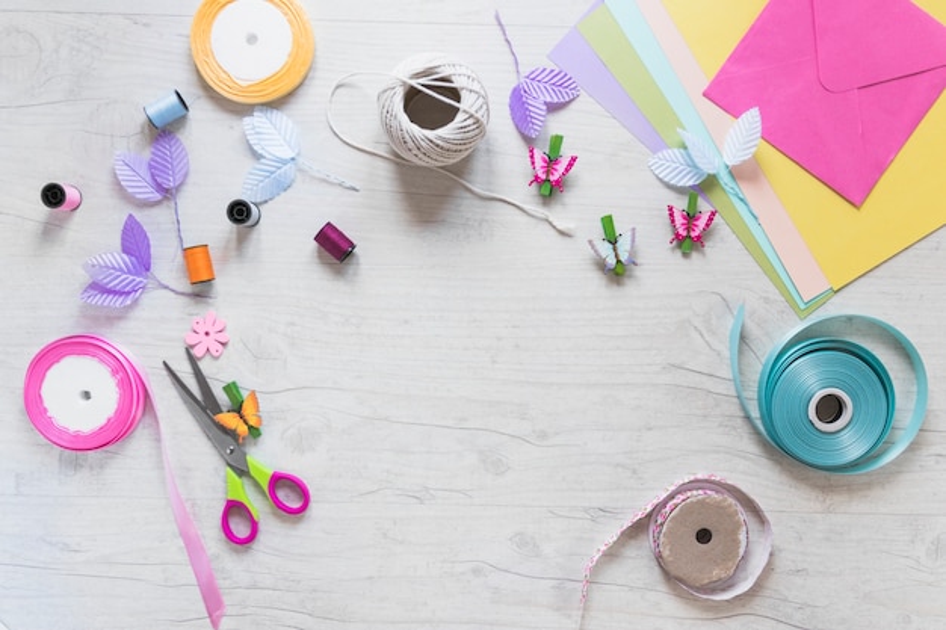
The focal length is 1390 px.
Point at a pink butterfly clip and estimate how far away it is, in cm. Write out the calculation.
Location: (550, 166)
Edges: (543, 195), (556, 135)
Size in the image = √((556 - 543)² + (195 - 135)²) = 61 px
True size ≈ 4.4 cm
Depth = focal length · true size / size in the image = 1390 · 4.4 / 61 = 100.3 cm
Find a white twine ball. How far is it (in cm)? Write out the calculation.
Location: (434, 111)
Edges: (410, 58), (457, 160)
Size in the image = √((457 - 410)² + (160 - 58)²) = 112 px
True size ≈ 7.8 cm
Depth = focal length · true size / size in the image = 1390 · 7.8 / 112 = 96.8 cm
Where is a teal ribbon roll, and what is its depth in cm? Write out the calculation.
Location: (831, 396)
Edges: (730, 361), (921, 425)
Size in the image = √((921 - 730)² + (425 - 361)²) = 201 px
True size ≈ 14.4 cm
Depth = focal length · true size / size in the image = 1390 · 14.4 / 201 = 99.6 cm
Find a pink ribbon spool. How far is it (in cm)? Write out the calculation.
Location: (102, 417)
Edges: (50, 345), (222, 617)
Size in the image = √((222 - 50)² + (617 - 345)²) = 322 px
True size ≈ 23.1 cm
Depth = focal length · true size / size in the image = 1390 · 23.1 / 322 = 99.7 cm
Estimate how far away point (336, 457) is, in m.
1.007
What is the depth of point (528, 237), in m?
1.004
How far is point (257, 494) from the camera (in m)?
1.007
